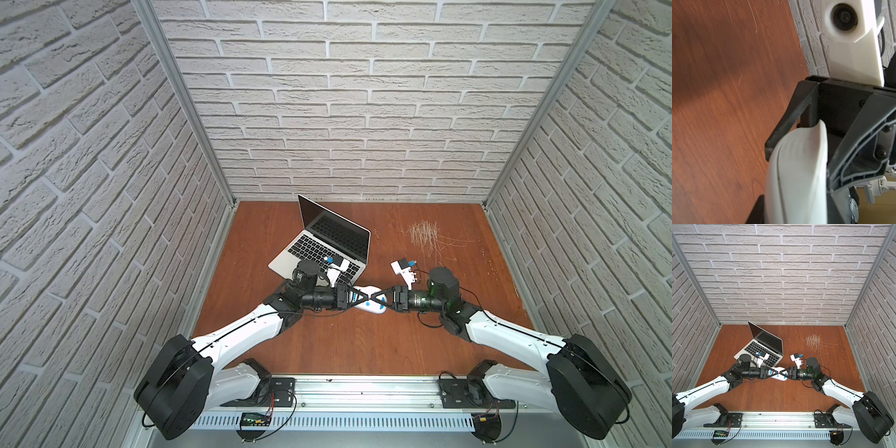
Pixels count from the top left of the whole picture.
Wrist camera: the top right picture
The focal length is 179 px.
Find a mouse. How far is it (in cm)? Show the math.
Position in the image: (798, 182)
Endpoints: (766, 186), (826, 186)
Apparent size = 826 - 766 = 60 px
Physical size ≈ 2.5 cm
Depth = focal length · physical size / apparent size = 179 · 2.5 / 60 = 7.5 cm
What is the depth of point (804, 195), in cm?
6.9
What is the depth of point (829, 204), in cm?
8.0
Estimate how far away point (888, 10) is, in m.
0.547
